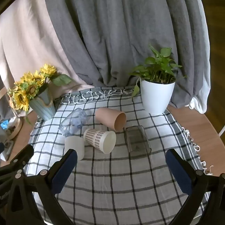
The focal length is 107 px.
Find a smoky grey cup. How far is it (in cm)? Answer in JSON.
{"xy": [138, 142], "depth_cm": 34.9}
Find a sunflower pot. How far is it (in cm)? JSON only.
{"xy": [43, 105], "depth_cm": 40.9}
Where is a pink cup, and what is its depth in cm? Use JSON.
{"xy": [111, 120], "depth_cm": 35.4}
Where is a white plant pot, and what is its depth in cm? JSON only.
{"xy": [156, 97], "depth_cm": 36.7}
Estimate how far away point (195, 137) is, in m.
0.335
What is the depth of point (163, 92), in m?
0.345
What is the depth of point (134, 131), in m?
0.385
